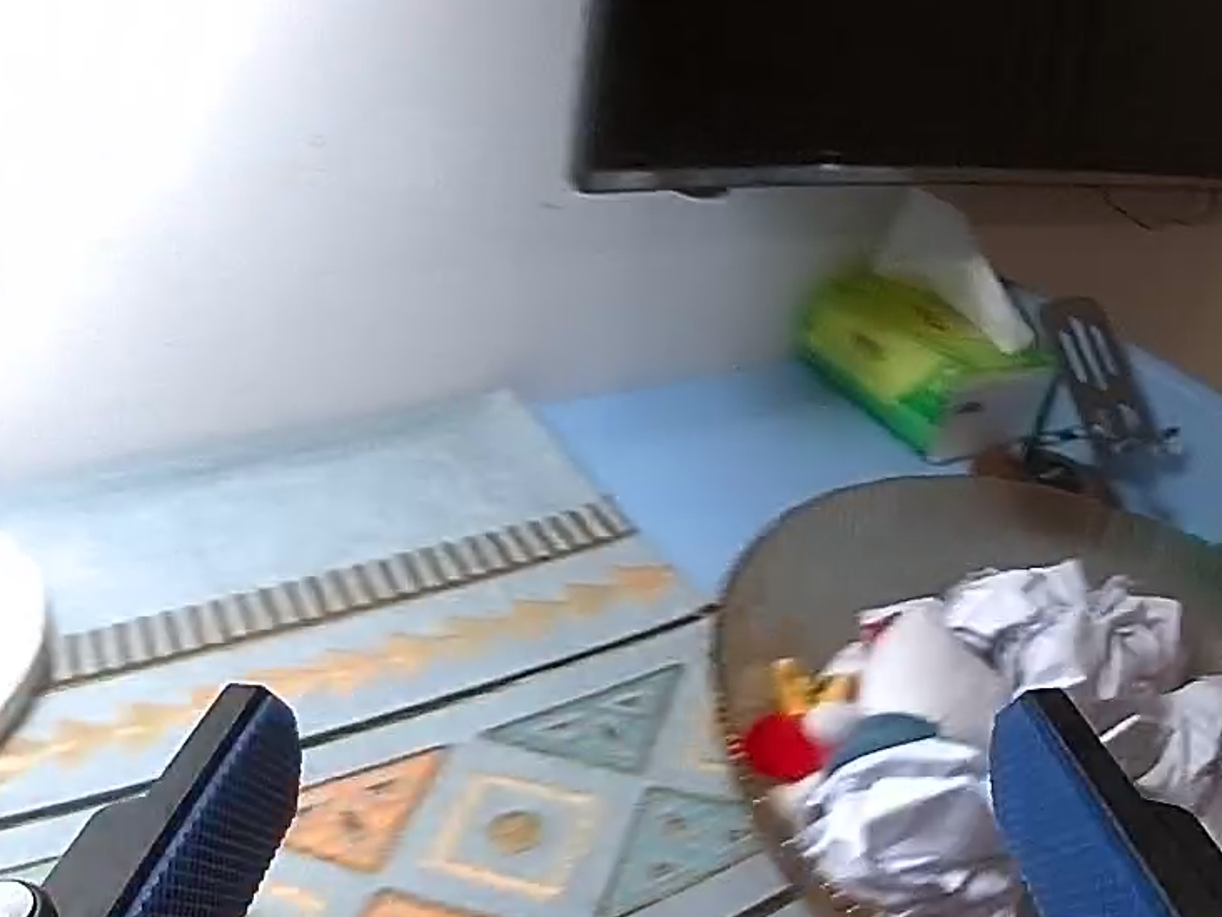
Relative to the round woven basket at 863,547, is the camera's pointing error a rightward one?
No.
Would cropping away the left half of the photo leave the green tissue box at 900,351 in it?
Yes.
